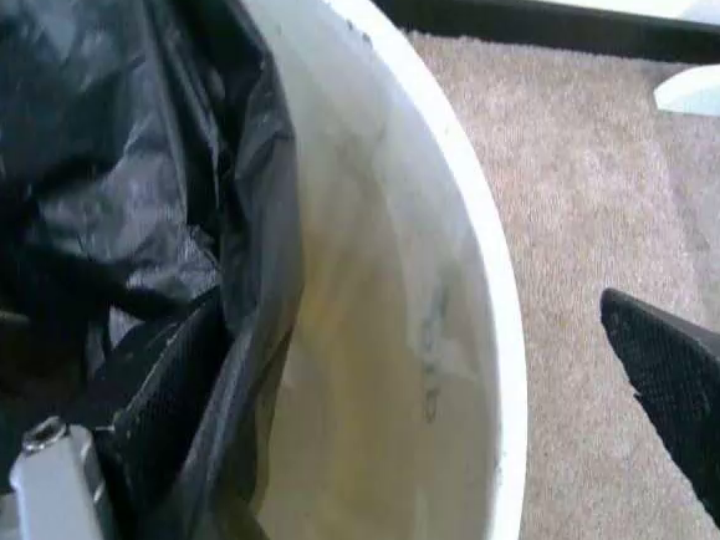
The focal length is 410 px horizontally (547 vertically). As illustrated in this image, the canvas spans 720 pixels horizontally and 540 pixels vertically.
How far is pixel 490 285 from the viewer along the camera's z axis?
0.14 metres

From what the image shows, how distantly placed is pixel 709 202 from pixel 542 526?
1.461 ft

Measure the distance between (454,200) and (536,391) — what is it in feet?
1.09

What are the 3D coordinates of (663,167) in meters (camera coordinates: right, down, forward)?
(0.431, -0.109, 0.558)

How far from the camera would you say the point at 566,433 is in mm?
419

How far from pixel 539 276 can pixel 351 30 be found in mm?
378

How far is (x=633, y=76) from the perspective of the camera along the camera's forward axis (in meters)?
0.59

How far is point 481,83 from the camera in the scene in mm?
530

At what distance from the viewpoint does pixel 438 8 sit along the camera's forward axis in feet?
1.66

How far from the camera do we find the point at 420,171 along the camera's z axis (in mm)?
170

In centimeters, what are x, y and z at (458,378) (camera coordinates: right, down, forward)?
(4.1, 3.4, 16.5)

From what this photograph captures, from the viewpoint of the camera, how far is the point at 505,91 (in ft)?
1.76

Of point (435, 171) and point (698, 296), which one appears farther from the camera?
point (698, 296)

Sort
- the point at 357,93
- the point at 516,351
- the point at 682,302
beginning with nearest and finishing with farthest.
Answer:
the point at 516,351 → the point at 357,93 → the point at 682,302

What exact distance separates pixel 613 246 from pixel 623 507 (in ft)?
0.77

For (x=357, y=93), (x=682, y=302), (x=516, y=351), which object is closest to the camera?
(x=516, y=351)

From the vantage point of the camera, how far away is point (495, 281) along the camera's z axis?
144 mm

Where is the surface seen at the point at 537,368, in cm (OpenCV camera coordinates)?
(19.5, 8.1, 43.3)

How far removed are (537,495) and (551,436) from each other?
5.0 cm

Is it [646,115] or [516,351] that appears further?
[646,115]

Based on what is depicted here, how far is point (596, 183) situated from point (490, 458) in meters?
0.49

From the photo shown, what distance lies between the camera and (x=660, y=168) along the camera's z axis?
55.7 centimetres

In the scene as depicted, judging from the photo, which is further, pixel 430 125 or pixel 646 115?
pixel 646 115
